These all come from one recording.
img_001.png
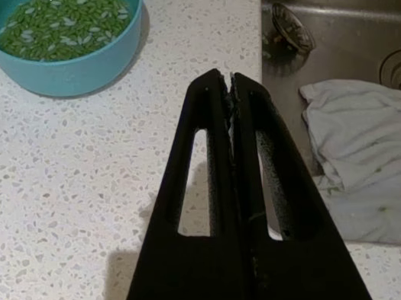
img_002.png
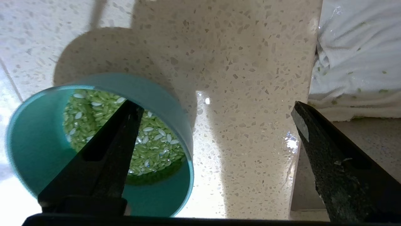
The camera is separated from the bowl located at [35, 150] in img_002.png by 142 millimeters.
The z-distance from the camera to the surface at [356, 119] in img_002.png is 357 millimeters.
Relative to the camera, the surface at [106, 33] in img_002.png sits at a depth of 143 millimeters.
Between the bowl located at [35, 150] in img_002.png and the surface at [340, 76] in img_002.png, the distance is 402 millimeters.
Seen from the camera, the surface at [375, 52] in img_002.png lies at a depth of 305 millimeters.
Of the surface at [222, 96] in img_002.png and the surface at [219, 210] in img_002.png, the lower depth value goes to the surface at [222, 96] in img_002.png.
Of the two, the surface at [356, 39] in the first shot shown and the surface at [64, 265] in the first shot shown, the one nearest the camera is the surface at [64, 265] in the first shot shown.
